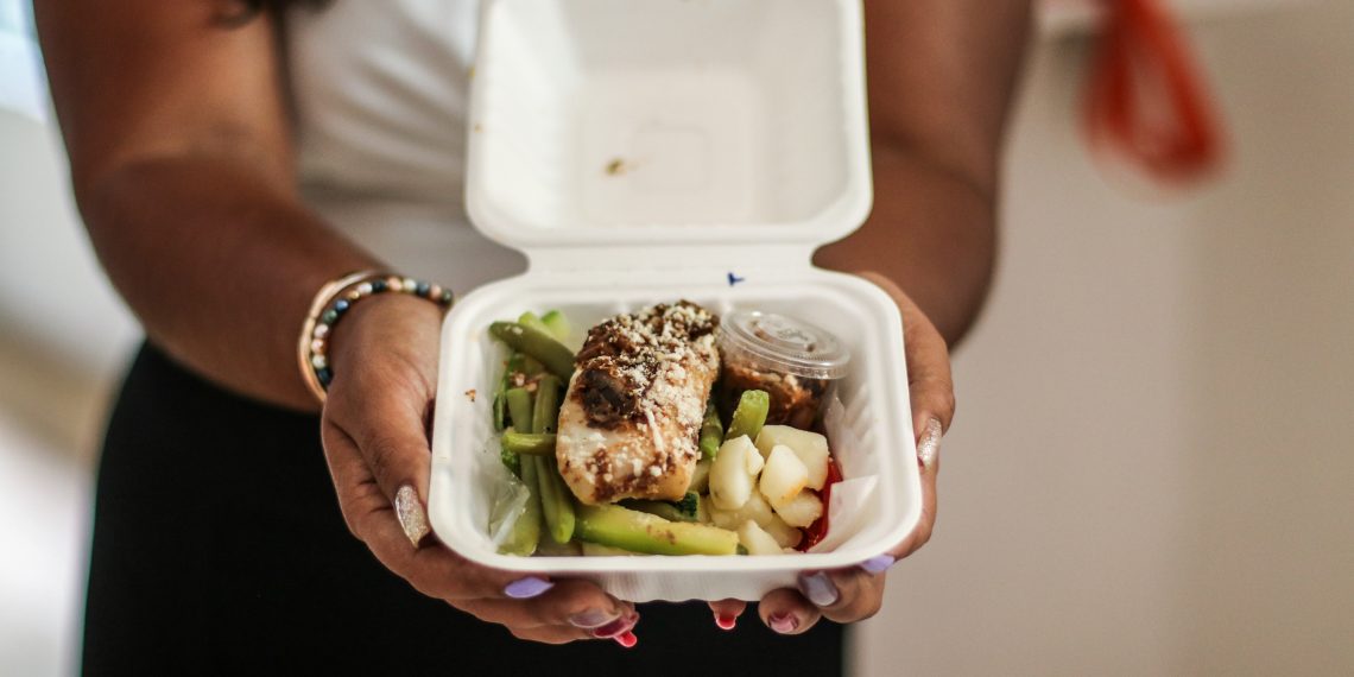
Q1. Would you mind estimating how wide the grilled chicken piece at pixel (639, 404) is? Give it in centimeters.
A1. 5.1 centimeters

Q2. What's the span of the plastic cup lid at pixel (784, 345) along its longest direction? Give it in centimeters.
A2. 5.3 centimeters

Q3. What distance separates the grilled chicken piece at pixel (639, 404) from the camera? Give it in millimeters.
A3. 548 millimeters

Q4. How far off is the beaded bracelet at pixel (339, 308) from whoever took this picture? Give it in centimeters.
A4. 64.5 centimeters

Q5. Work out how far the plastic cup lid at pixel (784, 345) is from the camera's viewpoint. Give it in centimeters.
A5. 58.2 centimeters

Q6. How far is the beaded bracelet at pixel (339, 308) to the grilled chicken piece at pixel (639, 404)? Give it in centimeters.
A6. 17.0 centimeters

